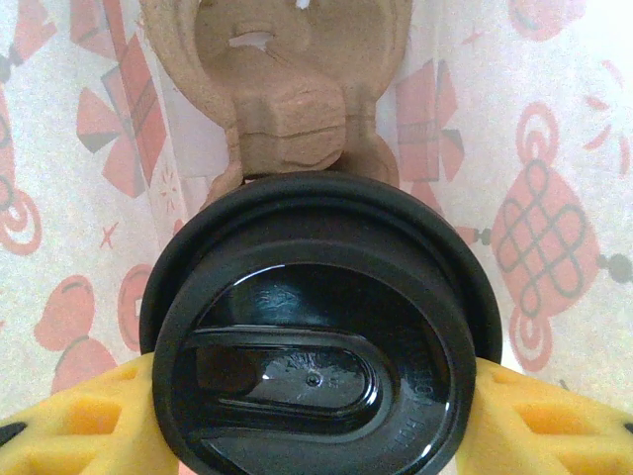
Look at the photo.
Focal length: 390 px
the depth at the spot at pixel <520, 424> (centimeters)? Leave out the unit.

6.4

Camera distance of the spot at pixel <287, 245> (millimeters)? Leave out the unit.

72

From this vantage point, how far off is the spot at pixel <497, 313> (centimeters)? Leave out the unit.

8.9

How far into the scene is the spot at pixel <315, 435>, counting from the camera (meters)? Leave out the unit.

0.080

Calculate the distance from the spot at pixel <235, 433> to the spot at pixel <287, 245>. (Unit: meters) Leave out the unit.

0.041

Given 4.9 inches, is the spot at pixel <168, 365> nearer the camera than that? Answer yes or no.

yes

